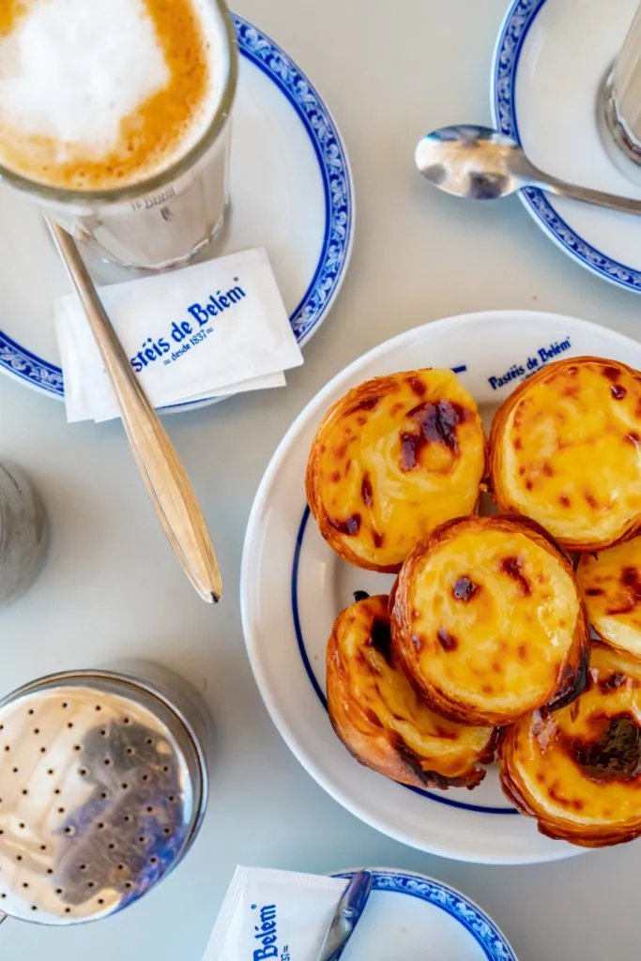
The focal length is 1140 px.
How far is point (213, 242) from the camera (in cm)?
35.3
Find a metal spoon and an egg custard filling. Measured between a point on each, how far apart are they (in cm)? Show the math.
Metal spoon: pixel (148, 439), depth ≈ 33.8 cm
Egg custard filling: pixel (490, 621), depth ≈ 29.7 cm
Offset across the image ≈ 10.7 cm
Depth offset = 33.8 - 29.7 = 4.1 cm
Straight-line distance = sqrt(offset across the image^2 + depth offset^2) = sqrt(10.7^2 + 4.1^2) = 11.5 cm
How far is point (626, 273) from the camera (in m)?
0.351
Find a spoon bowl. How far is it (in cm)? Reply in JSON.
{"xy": [468, 161], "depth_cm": 35.3}
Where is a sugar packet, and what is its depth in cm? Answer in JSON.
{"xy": [182, 335], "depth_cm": 34.2}
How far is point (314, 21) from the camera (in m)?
0.362
